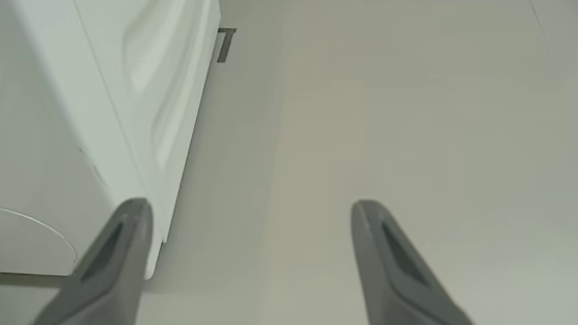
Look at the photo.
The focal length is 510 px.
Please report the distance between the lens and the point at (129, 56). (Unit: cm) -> 39 centimetres
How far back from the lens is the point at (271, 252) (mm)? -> 489 millimetres
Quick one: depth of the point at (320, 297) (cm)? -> 45 centimetres
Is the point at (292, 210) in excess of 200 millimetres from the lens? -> yep
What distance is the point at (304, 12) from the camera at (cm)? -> 80 centimetres
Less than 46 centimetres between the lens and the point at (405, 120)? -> nope
